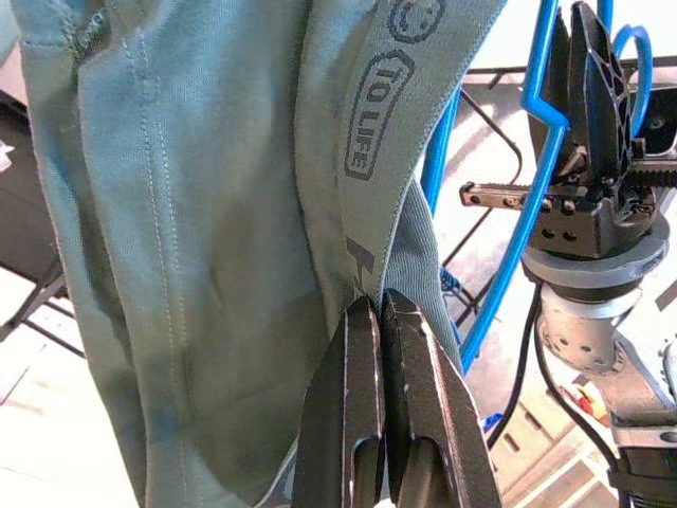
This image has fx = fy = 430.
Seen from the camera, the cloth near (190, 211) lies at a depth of 11 cm.
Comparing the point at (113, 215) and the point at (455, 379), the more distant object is the point at (113, 215).
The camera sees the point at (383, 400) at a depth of 7 cm.
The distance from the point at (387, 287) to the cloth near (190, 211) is 6 cm.
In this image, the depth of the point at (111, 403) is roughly 13 cm.
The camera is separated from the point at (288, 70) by 11 cm.
